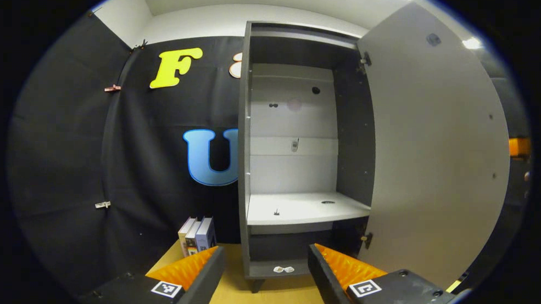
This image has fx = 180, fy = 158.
Looking through the camera, pixel (257, 98) is about 26.0 in away.
From where the picture was taken, pixel (221, 283) is about 16.8 in away.
From the lens, pixel (400, 107) is about 12.1 in away.
Checking pixel (276, 55) against pixel (212, 41), the one with less depth is pixel (276, 55).
The distance between the lens and pixel (327, 225) is 25.7 in.
Pixel (212, 41) and pixel (257, 98) sit about 25.4 in from each other.
